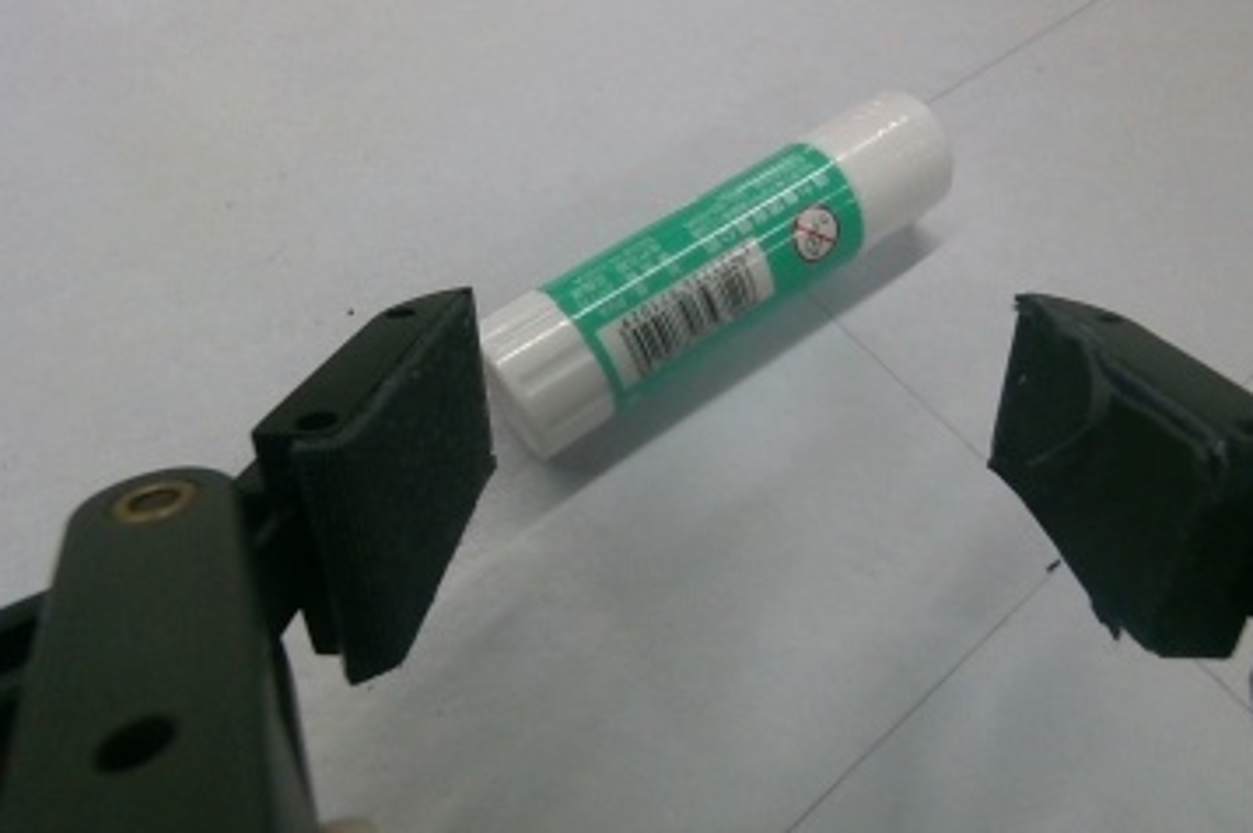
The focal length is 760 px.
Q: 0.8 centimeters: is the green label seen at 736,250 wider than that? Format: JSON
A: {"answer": true}
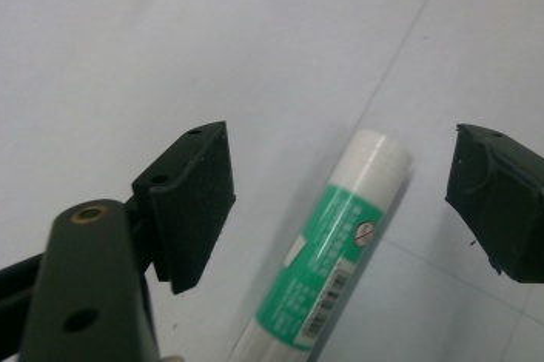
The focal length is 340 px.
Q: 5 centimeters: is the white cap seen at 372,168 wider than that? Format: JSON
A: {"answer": false}
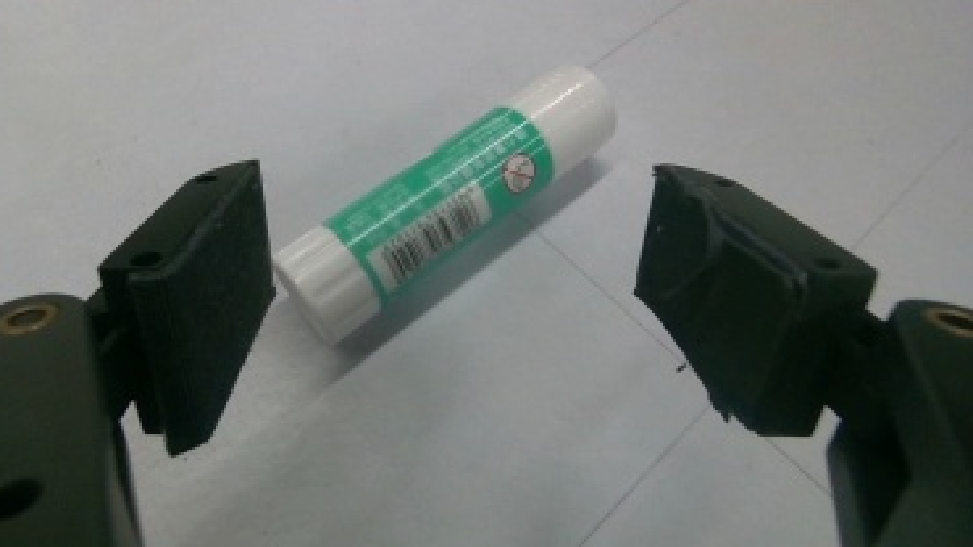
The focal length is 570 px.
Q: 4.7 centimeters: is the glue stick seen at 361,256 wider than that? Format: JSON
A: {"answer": false}
